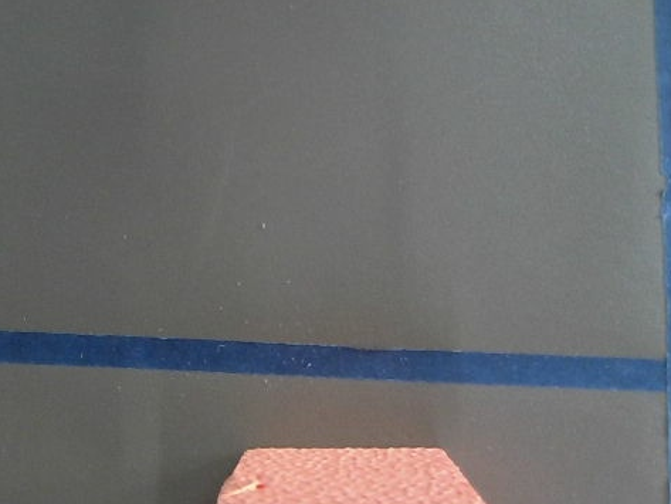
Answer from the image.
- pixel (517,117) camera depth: 210 millimetres
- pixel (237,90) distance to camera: 210 millimetres
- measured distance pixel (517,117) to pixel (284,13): 82 millimetres
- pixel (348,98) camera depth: 210 millimetres
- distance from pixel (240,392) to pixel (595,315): 112 millimetres
